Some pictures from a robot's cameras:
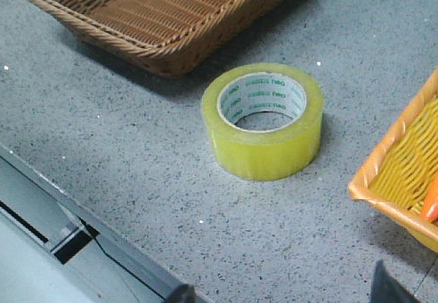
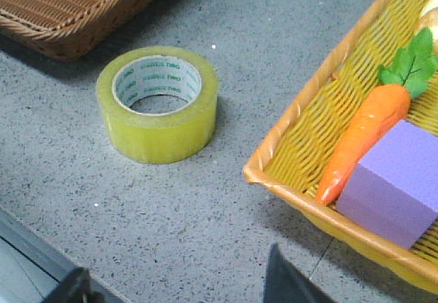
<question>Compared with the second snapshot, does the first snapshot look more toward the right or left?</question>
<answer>left</answer>
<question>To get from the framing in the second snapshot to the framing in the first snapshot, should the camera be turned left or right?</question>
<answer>left</answer>
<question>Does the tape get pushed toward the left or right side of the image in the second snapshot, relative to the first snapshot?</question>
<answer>left</answer>
